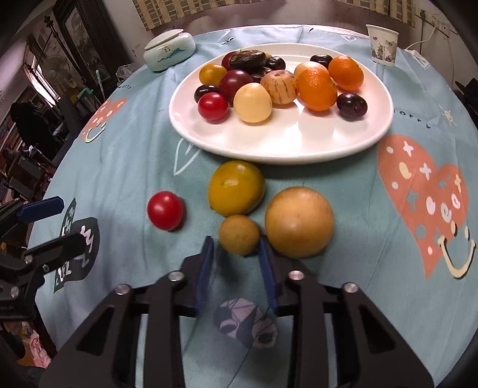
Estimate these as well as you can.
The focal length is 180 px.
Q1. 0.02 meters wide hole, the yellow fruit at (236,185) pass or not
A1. nope

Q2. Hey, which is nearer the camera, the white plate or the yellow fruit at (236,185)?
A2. the yellow fruit

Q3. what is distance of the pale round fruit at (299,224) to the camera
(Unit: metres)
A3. 0.098 meters

